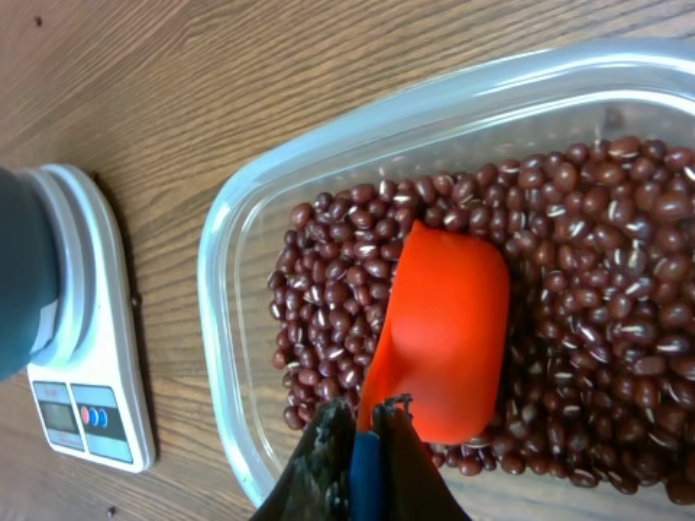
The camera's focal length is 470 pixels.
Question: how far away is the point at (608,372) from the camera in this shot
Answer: approx. 12.1 centimetres

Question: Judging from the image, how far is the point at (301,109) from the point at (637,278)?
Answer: approx. 16.5 centimetres

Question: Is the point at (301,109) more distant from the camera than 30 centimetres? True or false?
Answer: false

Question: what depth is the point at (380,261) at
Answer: approx. 14.2 centimetres

